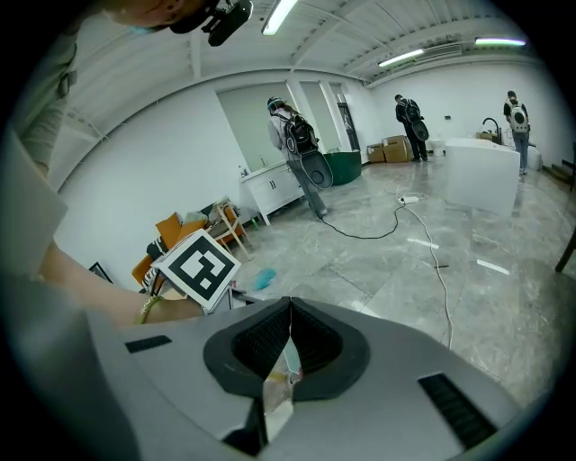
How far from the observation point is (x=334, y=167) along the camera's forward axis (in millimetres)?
2311

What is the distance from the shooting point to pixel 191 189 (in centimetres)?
179.9

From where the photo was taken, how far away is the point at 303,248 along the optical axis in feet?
4.009

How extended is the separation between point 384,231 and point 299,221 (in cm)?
104.2

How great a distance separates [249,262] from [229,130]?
6.997 ft

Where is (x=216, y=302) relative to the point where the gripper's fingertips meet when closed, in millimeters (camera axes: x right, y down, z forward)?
(-64, 15, 5)

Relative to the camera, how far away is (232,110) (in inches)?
69.02

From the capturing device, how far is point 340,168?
2.318 metres

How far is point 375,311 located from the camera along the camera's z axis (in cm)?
54.5

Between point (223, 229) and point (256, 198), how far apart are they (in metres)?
0.804

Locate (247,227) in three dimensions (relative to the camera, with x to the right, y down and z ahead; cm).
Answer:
(-78.6, -7.7, 236.4)

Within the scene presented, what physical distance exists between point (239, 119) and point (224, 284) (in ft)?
9.050

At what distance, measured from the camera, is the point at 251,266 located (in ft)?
4.203

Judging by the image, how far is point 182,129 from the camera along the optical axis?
4.809 feet

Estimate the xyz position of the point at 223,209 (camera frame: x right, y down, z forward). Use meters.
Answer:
(-0.848, -0.282, 1.596)

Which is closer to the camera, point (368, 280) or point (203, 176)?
point (368, 280)

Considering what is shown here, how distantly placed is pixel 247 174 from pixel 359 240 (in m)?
1.868

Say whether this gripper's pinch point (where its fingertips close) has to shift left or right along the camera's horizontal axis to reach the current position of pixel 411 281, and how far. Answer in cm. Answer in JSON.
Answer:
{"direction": "right", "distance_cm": 67.0}

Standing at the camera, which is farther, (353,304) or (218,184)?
(218,184)

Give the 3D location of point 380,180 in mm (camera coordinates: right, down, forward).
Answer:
(1536, -879, 1998)

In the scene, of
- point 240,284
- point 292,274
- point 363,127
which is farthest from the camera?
point 363,127

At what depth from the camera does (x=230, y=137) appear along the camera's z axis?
1.864 meters

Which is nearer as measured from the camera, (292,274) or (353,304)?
(353,304)

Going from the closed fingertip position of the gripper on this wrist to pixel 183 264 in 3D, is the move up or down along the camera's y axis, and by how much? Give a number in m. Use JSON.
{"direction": "up", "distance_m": 0.023}

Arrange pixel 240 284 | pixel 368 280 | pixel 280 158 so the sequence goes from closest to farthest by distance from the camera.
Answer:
pixel 368 280 < pixel 240 284 < pixel 280 158

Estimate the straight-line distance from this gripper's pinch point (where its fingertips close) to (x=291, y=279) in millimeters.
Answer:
901

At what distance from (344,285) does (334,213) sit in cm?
100.5
